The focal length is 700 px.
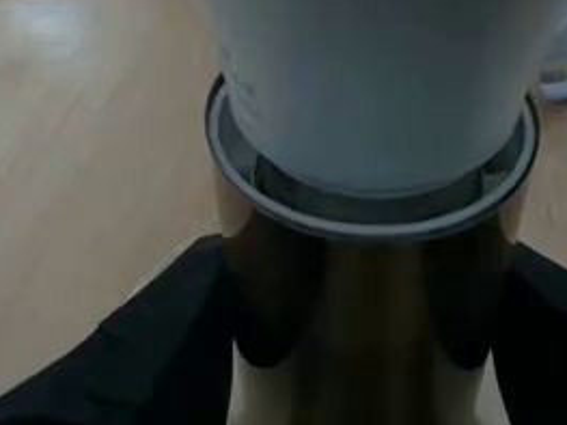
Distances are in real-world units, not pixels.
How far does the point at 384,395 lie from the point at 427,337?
13 millimetres

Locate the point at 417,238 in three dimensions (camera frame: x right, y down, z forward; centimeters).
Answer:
(1.4, 0.3, 7.4)

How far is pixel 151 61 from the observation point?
0.251 metres

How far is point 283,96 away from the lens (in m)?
0.066

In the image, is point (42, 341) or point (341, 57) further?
point (42, 341)

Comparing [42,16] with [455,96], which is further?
[42,16]

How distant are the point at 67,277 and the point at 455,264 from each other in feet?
0.418

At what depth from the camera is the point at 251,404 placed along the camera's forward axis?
118mm

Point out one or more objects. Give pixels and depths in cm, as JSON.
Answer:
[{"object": "metallic socket column", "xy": [369, 337], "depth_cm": 8.6}]

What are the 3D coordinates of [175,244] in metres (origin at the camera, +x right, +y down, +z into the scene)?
(-0.028, 0.008, 0.186)

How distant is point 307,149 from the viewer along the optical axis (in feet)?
0.235

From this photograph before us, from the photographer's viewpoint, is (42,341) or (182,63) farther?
(182,63)

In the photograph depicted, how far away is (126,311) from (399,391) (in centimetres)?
3.9

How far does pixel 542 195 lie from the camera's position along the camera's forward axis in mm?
189

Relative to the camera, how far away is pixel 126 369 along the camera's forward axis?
0.220 ft

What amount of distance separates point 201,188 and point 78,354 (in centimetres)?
13.1

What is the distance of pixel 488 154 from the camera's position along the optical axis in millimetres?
76

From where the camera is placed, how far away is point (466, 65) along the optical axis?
0.198 ft
